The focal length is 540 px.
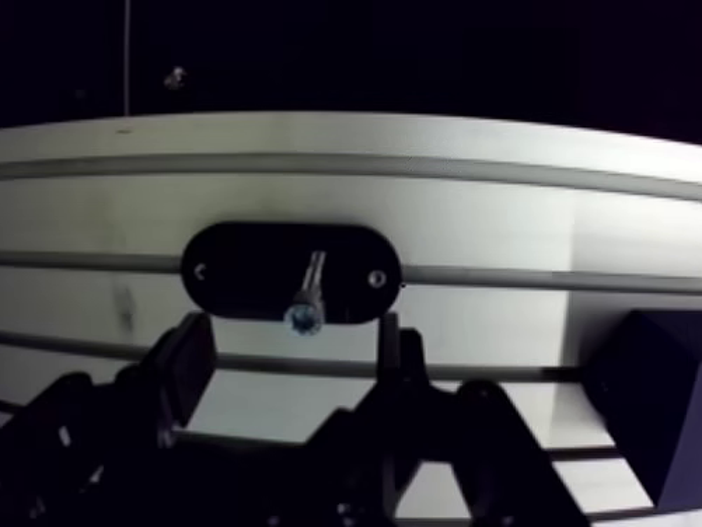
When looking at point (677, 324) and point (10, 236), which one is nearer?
point (677, 324)

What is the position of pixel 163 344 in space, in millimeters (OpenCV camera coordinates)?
(-58, 24, 157)

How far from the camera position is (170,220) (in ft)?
0.834

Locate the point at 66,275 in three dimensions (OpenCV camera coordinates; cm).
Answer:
(-15.7, 0.6, 26.6)

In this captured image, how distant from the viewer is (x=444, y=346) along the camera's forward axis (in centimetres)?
25.8

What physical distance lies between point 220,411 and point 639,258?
0.232 meters

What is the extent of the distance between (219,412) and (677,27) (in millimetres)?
313

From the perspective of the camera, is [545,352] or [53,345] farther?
[53,345]

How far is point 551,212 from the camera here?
0.239 meters

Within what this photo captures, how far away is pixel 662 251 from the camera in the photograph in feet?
0.779

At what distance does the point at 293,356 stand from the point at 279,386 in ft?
0.063

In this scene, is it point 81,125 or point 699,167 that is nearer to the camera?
point 699,167

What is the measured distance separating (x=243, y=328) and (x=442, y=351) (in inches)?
3.89

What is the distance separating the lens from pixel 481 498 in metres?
0.107

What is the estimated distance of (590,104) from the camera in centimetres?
22.6

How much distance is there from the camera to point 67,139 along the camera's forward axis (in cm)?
24.9

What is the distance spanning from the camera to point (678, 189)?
235 mm

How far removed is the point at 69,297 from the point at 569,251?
263 millimetres

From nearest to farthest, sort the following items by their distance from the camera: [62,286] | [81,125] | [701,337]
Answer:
[701,337]
[81,125]
[62,286]

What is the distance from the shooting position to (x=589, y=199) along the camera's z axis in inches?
9.26

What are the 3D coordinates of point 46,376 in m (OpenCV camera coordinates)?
(-0.185, 0.066, 0.283)

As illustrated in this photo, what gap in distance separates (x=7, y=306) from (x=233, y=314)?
153 millimetres

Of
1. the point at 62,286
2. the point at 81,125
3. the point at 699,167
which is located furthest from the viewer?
the point at 62,286
